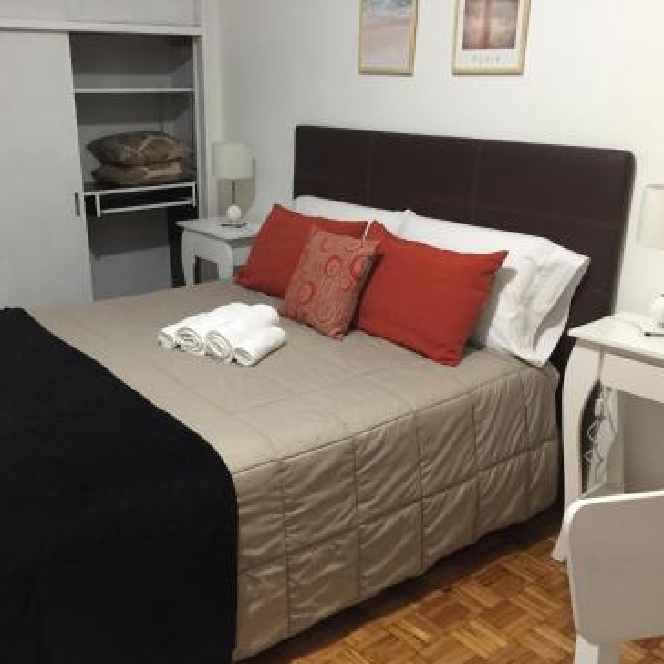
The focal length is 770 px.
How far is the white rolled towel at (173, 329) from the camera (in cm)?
256.6
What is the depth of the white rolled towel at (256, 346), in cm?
245.9
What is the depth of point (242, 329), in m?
2.482
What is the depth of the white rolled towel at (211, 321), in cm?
252.5
